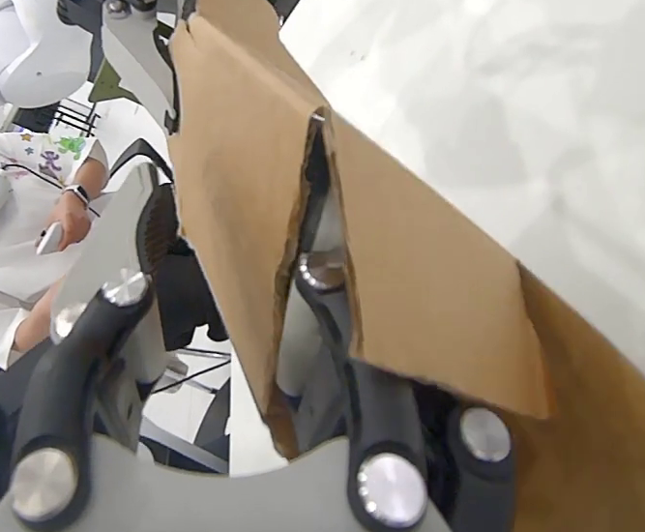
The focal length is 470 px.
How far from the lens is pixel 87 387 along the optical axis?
0.222 feet

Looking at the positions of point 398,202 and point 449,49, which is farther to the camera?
point 449,49

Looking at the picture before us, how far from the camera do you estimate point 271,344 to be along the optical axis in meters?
0.103

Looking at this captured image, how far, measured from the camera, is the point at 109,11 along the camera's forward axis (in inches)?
5.70

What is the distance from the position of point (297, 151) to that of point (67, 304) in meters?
0.055

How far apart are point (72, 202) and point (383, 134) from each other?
76.6cm

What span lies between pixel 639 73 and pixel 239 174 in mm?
202

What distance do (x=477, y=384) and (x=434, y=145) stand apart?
246 mm

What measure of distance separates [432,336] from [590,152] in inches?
7.37

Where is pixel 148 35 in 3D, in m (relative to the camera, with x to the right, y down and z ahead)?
(-0.063, -0.083, 0.148)

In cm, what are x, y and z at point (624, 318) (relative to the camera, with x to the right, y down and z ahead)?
(11.8, 2.0, 20.6)

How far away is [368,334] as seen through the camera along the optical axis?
0.077 m

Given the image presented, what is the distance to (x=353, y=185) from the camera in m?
0.090

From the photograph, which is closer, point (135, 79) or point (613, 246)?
point (135, 79)

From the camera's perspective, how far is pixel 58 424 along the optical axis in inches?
2.45

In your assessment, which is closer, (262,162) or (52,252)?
(262,162)

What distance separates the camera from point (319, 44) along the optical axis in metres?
0.470

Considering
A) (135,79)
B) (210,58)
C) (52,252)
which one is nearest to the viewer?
(210,58)

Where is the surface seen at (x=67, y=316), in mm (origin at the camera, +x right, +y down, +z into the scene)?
(-45, 10, 78)

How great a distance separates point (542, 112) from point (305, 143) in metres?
0.203

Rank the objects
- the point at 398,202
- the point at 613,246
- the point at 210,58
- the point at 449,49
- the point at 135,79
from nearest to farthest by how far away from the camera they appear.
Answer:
the point at 398,202 < the point at 210,58 < the point at 135,79 < the point at 613,246 < the point at 449,49

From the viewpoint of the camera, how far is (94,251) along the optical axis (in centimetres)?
9.2

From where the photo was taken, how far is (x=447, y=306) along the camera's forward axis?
90 mm
